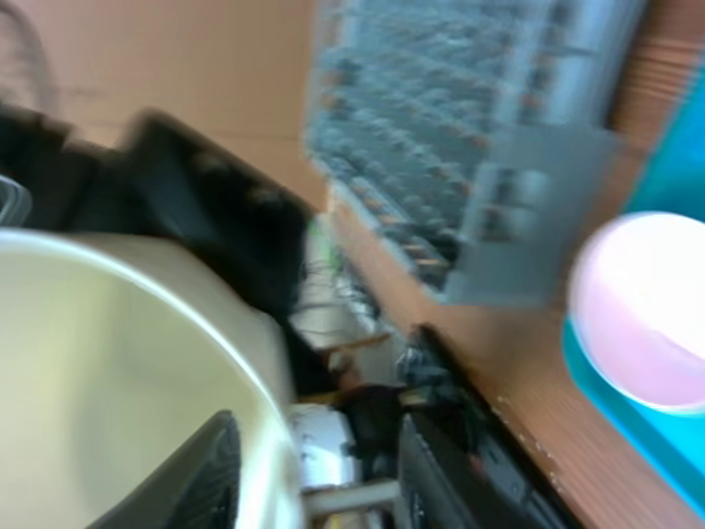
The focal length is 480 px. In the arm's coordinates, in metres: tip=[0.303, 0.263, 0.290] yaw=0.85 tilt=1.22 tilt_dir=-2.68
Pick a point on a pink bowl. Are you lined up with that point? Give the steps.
Pink bowl: pixel (679, 307)
Spot straight below the gripper: right of the image
Offset right in the image ≈ -0.119 m
Offset up in the image ≈ -0.007 m
Image right, in the arm's axes = (cos(yaw), sin(yaw)) = (cos(0.85), sin(0.85)) = (0.660, 0.751)
Image up, in the arm's axes = (-sin(yaw), cos(yaw)) = (-0.751, 0.660)
Move = offset right × image right + offset up × image up = -0.119 × (0.660, 0.751) + (-0.007) × (-0.751, 0.660) = (-0.073, -0.094) m
Target = tip + move = (0.303, 0.263) + (-0.073, -0.094) = (0.230, 0.169) m
Distance to move = √((-0.073)² + (-0.094)²) = 0.119 m
Lined up (within 0.02 m)? 0.119 ≥ 0.02, so no
